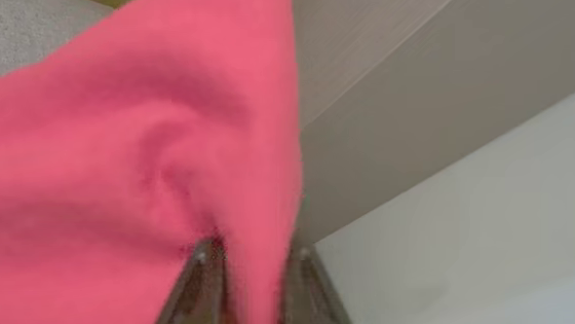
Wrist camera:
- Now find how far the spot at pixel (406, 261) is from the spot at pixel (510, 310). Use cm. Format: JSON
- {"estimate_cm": 12.0}
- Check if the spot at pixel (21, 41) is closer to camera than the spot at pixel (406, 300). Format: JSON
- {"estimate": true}
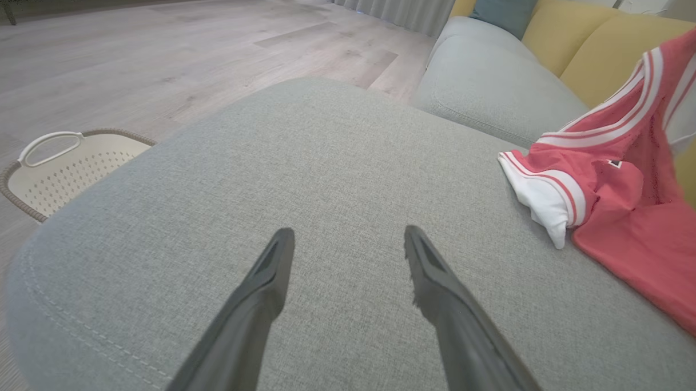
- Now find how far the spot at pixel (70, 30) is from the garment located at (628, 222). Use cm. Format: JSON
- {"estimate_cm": 201.9}
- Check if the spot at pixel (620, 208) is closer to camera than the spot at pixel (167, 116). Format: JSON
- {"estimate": true}
